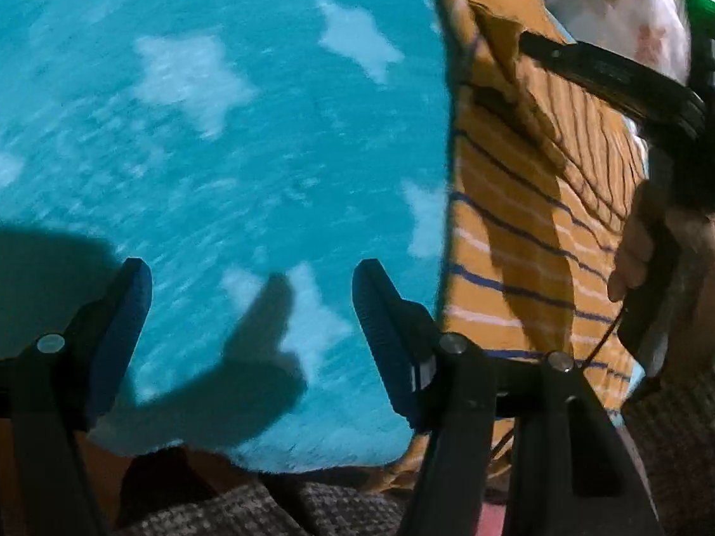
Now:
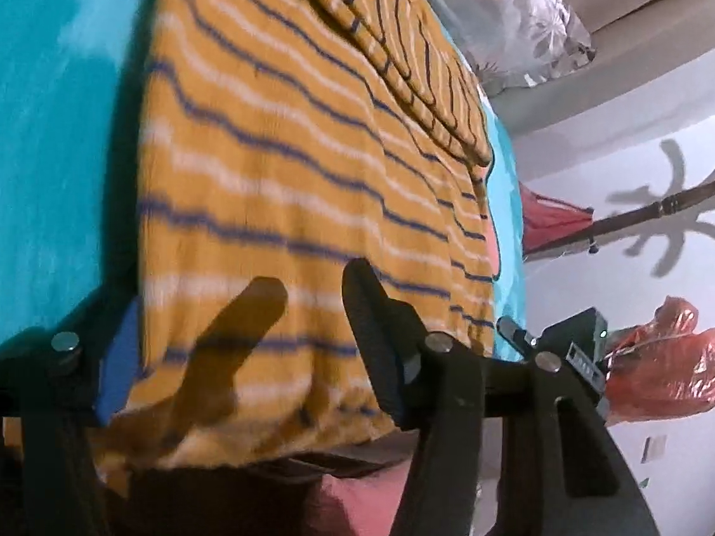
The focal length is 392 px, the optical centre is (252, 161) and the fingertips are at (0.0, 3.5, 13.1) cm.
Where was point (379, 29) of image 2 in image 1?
[578, 154]
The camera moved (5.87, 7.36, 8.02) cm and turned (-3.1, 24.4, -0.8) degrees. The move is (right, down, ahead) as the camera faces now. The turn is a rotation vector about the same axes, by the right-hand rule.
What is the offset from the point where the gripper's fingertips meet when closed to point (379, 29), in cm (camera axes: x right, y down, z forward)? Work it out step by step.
In image 1: (578, 154)
Lens distortion: too large to triangulate
Depth by eye ≈ 25.2 cm
Right of the camera ≈ 8.8 cm
Down from the camera ≈ -9.2 cm
Offset = (right, down, depth) - fingertips = (8.8, -9.2, 25.2) - (0.0, 3.5, 13.1) = (8.8, -12.7, 12.1) cm
Is that point where the fingertips would close? no
